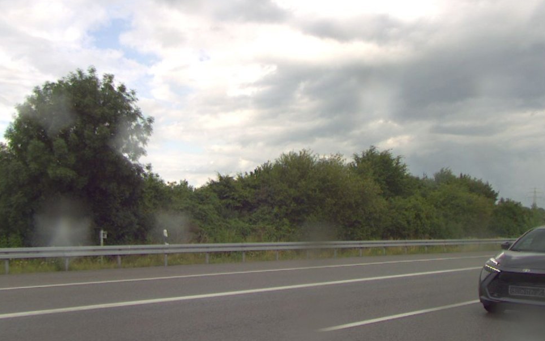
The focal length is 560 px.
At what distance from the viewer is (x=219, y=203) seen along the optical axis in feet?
130

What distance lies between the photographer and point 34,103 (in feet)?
86.5

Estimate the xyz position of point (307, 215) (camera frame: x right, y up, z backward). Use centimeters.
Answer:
(242, -311, -4035)

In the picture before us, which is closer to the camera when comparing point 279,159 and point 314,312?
point 314,312

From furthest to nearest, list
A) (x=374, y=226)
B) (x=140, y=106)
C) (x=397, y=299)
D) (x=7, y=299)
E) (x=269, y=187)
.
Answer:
(x=374, y=226), (x=269, y=187), (x=140, y=106), (x=397, y=299), (x=7, y=299)

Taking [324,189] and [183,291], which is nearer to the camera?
[183,291]

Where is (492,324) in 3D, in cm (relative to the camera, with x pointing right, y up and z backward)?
(321, -220, -862)

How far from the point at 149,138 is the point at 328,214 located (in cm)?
1826

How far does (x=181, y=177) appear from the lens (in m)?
45.8

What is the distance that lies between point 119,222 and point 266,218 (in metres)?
14.0

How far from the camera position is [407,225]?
5182 cm

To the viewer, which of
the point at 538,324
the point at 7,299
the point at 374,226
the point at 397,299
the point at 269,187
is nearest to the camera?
the point at 538,324

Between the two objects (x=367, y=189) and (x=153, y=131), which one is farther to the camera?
(x=367, y=189)

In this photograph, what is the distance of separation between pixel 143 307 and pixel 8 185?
1886cm

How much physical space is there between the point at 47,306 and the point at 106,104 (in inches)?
731

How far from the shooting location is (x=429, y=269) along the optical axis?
18604 mm

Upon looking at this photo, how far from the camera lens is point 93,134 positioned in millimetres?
25153

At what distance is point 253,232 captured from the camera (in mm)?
39005

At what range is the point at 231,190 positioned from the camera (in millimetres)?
43262

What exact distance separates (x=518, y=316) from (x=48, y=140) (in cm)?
2330

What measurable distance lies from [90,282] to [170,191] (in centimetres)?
3295

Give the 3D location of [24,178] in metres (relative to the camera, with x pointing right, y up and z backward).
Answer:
(-11.58, -0.30, -25.13)

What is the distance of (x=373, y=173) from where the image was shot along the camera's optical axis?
52.3 m
